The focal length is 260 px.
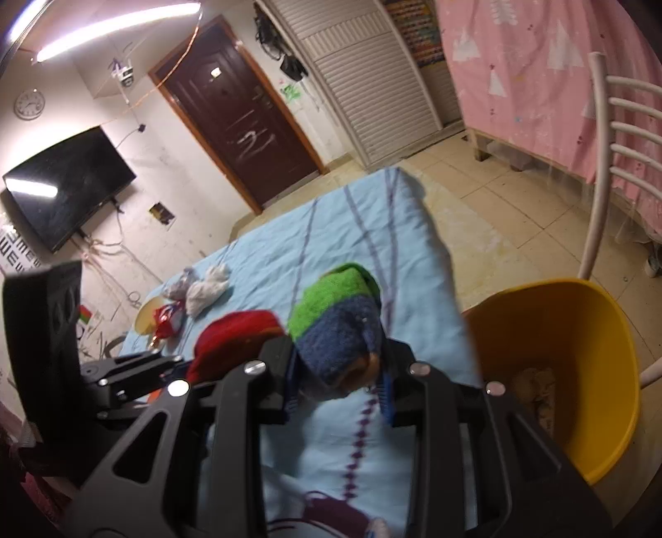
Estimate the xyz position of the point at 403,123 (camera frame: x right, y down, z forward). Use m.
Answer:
(0.539, -1.089, 1.763)

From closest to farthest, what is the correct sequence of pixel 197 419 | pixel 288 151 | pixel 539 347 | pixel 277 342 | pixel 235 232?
pixel 197 419 → pixel 277 342 → pixel 539 347 → pixel 288 151 → pixel 235 232

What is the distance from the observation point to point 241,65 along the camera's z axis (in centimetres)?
174.7

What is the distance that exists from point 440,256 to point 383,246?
4.8 centimetres

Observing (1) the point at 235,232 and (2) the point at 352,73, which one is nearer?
(2) the point at 352,73

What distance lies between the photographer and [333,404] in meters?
0.132

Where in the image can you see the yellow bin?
[579, 364]

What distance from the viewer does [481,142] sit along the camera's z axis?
1340mm

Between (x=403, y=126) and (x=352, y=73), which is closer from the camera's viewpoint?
(x=352, y=73)

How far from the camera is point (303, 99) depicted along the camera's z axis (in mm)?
2038

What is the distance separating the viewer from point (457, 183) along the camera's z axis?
1.406 metres

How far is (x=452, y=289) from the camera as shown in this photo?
0.505ft

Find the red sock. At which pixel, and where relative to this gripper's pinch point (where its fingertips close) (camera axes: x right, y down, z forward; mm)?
[232, 335], offset (-63, 8, 10)

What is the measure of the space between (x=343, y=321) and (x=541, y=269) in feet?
3.581

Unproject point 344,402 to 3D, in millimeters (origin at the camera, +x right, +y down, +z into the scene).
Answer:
(5, 81, 129)

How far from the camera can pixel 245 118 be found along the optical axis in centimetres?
209.0

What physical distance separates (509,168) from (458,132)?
2.598ft

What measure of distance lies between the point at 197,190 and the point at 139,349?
7.880ft

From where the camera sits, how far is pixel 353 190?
29.3 cm
